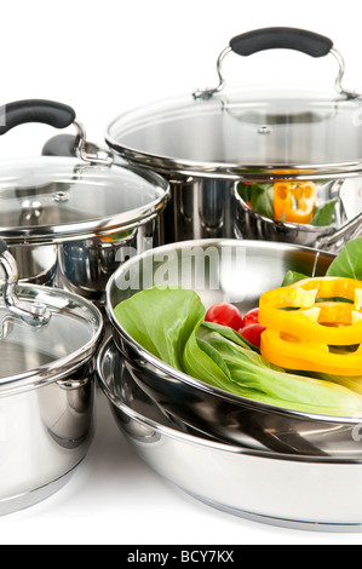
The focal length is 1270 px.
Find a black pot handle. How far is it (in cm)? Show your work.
Pixel: (274, 42)
Edges: (218, 57), (335, 49)
Span in the image = √((335 − 218)² + (57 − 49)²) = 117 px
True span ≈ 9.7 cm
Distance from the camera = focal length × true span ÷ span in the image = 1270 × 9.7 ÷ 117 = 105.3 cm
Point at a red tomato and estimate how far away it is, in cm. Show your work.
Pixel: (224, 315)
Edges: (207, 311), (241, 320)
Span in the image = √((241 − 207)² + (320 − 311)²) = 35 px
True span ≈ 2.5 cm
Distance from the camera = focal length × true span ÷ span in the image = 1270 × 2.5 ÷ 35 = 90.7 cm
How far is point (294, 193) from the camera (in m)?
0.966
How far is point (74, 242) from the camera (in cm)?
89.7
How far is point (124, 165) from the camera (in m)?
0.993
